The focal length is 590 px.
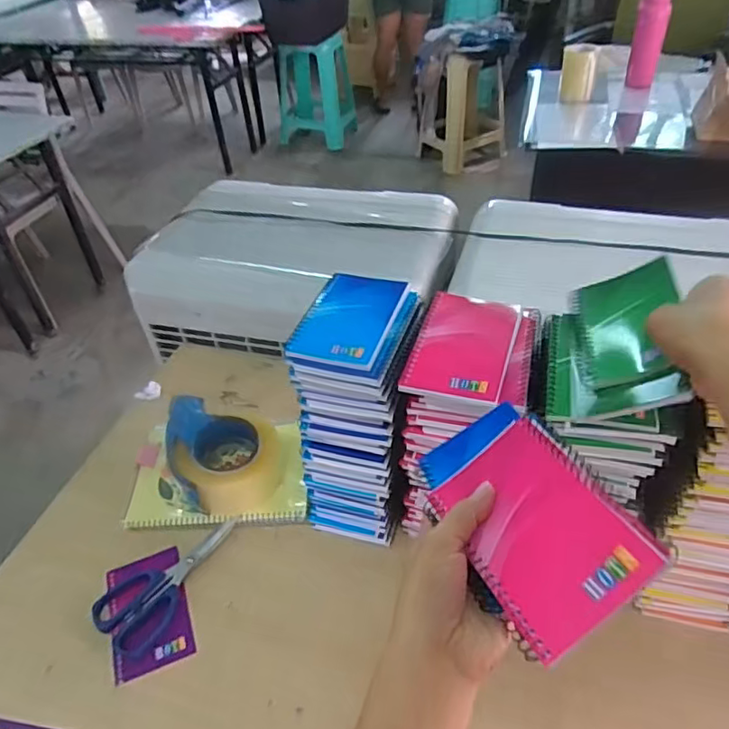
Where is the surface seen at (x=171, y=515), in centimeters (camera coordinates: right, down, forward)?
(-23.5, 18.5, 72.0)

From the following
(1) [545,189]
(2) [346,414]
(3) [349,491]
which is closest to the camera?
(2) [346,414]

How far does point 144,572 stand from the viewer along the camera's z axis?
661 millimetres

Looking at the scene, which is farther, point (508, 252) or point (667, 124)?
point (667, 124)

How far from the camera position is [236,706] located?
1.854ft

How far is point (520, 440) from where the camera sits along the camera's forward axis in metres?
0.387

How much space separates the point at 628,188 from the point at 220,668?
211.9cm

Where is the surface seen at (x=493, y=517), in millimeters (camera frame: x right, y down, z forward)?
(79, 93, 359)

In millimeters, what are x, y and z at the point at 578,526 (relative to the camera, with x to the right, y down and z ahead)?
(118, 89, 326)

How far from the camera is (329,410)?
1.841ft

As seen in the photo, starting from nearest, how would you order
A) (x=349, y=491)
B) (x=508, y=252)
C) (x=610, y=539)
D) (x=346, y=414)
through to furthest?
(x=610, y=539) < (x=346, y=414) < (x=349, y=491) < (x=508, y=252)

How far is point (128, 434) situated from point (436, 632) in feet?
2.054

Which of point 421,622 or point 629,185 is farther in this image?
point 629,185

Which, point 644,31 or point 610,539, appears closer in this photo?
point 610,539

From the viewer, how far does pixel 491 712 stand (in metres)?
0.526

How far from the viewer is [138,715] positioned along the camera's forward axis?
0.563 meters

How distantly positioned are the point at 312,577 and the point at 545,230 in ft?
2.157

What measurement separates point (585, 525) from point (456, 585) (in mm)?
78

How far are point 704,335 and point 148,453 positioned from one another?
2.199ft

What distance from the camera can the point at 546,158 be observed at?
6.698 feet

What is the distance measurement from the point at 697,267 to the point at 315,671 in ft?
2.336

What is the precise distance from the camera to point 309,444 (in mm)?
607

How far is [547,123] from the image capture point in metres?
2.111
